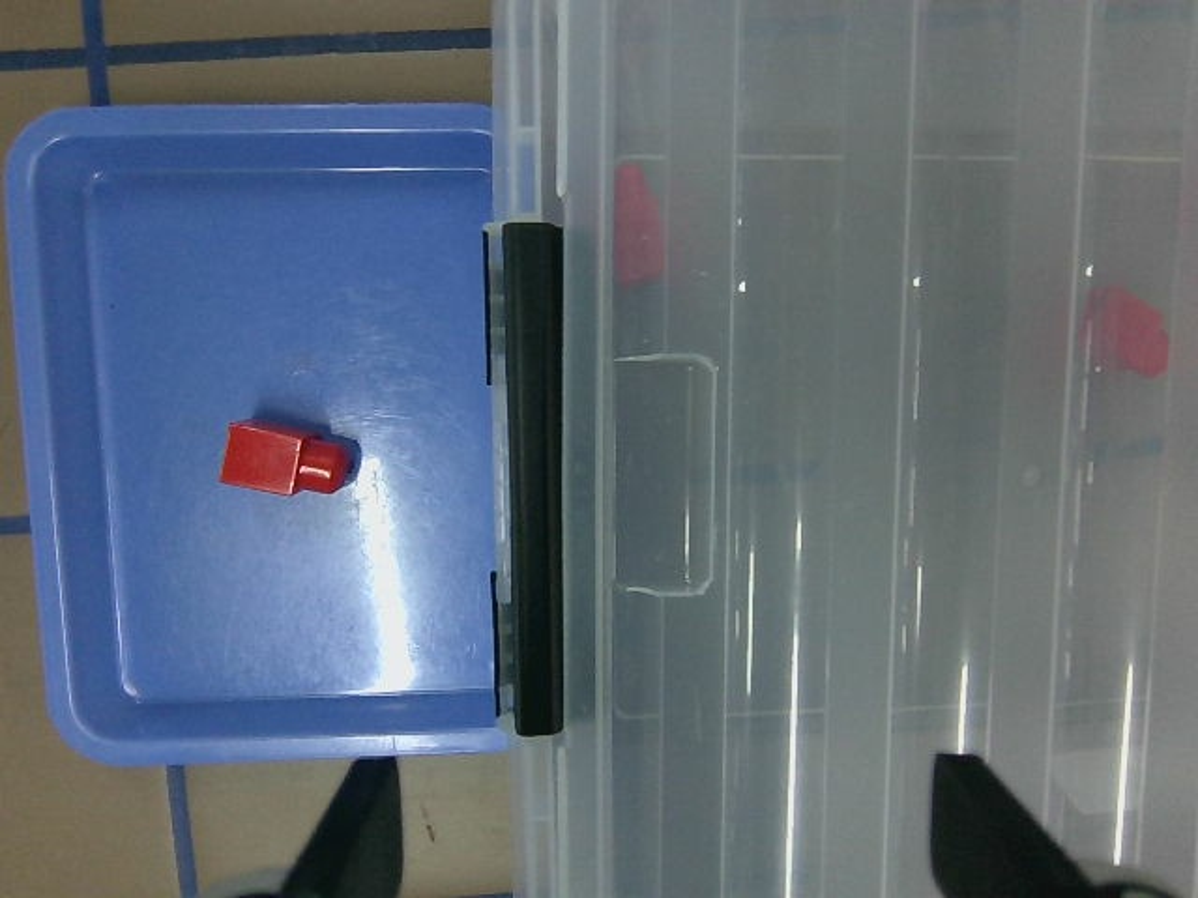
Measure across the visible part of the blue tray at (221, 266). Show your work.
Actual size ≈ 33.2 cm
Edge pixels: (247, 107), (261, 758)
Apparent size = √((261 − 247)² + (758 − 107)²) = 651 px
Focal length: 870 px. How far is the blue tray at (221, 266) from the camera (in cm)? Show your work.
Distance = focal length × actual size / apparent size = 870 × 33.2 / 651 = 44.4 cm
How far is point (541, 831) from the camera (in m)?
0.31
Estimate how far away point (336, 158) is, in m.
0.44
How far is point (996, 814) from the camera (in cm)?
12.3
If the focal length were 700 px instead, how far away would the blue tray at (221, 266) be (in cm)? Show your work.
Distance = focal length × actual size / apparent size = 700 × 33.2 / 651 = 35.7 cm
